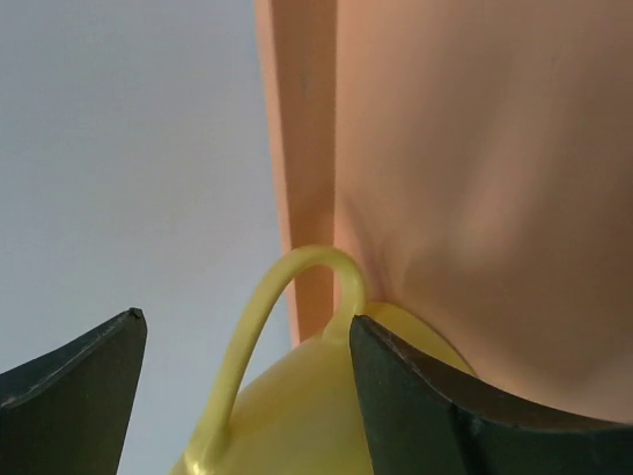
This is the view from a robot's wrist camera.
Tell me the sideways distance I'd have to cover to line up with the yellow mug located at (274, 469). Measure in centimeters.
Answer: right 1.0 centimetres
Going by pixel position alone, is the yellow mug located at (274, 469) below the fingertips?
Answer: yes
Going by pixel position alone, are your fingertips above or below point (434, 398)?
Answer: above
